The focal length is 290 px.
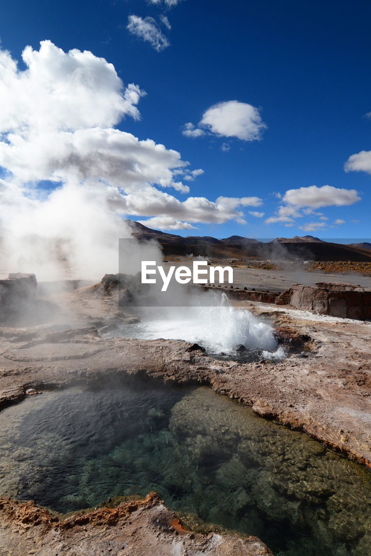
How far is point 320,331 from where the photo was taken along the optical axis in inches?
289

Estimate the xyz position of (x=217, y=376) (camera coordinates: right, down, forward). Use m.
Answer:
(0.53, 1.66, 4.96)

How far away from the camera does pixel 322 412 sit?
3.95m

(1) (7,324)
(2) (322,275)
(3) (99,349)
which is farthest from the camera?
(2) (322,275)

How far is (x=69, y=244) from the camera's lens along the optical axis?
2051 centimetres

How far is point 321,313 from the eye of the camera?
957 cm

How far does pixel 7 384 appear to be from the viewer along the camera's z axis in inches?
176

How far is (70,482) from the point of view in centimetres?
285

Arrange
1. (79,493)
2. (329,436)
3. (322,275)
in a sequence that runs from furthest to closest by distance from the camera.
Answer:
(322,275) > (329,436) > (79,493)

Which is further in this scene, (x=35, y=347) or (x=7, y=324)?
(x=7, y=324)

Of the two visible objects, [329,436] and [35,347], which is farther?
[35,347]

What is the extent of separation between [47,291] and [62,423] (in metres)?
9.31

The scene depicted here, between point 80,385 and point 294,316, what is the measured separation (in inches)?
263

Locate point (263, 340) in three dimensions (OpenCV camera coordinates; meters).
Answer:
(1.89, 1.52, 7.13)

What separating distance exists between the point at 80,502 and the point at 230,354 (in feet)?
13.9

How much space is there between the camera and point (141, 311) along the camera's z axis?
412 inches

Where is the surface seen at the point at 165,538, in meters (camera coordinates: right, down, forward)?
(-0.14, 1.83, 2.08)

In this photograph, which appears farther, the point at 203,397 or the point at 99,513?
the point at 203,397

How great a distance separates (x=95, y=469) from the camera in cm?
306

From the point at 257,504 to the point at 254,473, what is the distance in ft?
1.22

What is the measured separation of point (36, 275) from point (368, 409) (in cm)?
1607

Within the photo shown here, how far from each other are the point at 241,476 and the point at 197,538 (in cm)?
111

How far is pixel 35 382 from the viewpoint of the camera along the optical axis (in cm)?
464
